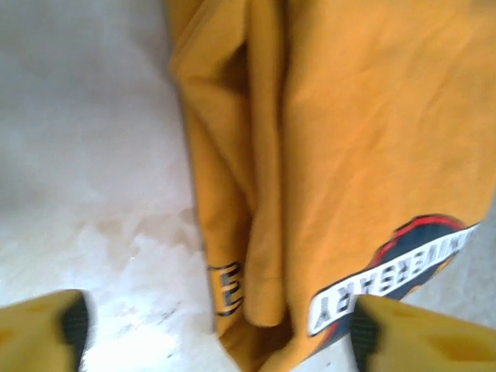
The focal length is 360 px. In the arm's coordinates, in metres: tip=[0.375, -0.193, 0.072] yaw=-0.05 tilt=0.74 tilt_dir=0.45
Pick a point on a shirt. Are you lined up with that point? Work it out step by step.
Shirt: pixel (341, 139)
Going straight down, the gripper lands at: (124, 251)
Gap right in the image ≈ 0.067 m
Gap up in the image ≈ 0.043 m
Image right, in the arm's axes = (cos(yaw), sin(yaw)) = (cos(-0.05), sin(-0.05)) = (0.999, -0.050)
Image up, in the arm's axes = (-sin(yaw), cos(yaw)) = (0.050, 0.999)
Move = gap right × image right + gap up × image up = 0.067 × (0.999, -0.050) + 0.043 × (0.050, 0.999) = (0.069, 0.040) m
Target = tip + move = (0.375, -0.193) + (0.069, 0.040) = (0.444, -0.153) m
Distance to move = √(0.069² + 0.040²) = 0.080 m
Lined up (within 0.02 m)? 0.080 ≥ 0.02, so no
